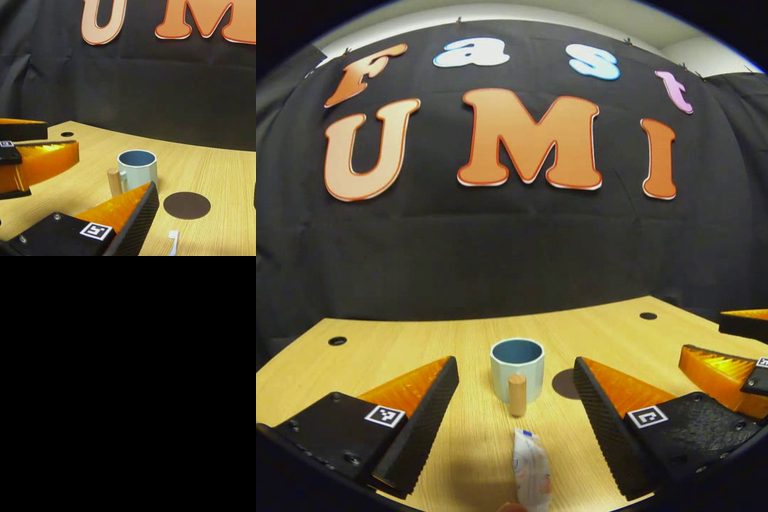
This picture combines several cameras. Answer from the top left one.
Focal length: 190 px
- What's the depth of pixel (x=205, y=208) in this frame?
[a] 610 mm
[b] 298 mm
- b
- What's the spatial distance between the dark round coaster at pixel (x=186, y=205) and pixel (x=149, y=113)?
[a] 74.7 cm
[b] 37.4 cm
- b
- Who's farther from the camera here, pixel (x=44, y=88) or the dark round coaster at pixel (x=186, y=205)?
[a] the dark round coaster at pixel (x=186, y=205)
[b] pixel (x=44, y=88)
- b
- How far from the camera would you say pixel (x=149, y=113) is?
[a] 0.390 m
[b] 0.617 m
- b
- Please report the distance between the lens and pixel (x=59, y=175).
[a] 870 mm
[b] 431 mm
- b
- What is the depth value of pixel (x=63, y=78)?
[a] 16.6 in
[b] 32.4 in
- b
